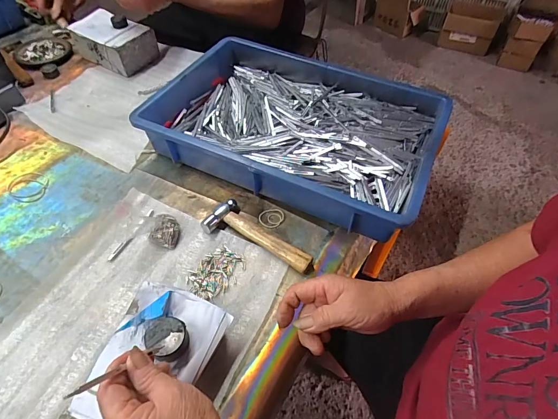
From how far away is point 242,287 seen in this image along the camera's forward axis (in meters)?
0.428

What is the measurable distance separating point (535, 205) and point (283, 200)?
1.019m

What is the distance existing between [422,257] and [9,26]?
1.204 meters

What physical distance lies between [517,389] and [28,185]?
628 mm

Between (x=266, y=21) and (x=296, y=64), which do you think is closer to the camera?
(x=296, y=64)

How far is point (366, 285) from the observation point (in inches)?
13.00

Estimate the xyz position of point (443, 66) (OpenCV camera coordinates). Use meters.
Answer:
(0.732, -0.633, 1.502)

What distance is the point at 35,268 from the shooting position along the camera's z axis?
1.432 ft

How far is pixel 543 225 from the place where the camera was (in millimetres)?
288

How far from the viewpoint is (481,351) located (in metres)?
0.249

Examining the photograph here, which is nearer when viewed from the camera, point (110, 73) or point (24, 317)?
point (24, 317)

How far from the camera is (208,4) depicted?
2.276ft

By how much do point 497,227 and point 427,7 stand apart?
1.114 metres

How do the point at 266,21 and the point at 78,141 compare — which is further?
the point at 266,21

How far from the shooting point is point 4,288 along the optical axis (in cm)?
41.8

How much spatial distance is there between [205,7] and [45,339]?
2.167 feet

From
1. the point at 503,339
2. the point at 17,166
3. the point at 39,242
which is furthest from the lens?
the point at 17,166

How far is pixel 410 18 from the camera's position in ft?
5.174

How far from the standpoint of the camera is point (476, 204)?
1.120 m

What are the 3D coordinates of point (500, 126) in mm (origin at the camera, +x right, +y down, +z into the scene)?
(857, -319, 1309)

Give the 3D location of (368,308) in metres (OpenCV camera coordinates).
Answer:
(0.083, 0.091, 0.313)

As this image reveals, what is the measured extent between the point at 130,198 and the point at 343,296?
34.1 cm

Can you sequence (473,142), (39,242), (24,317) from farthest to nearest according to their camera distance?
1. (473,142)
2. (39,242)
3. (24,317)
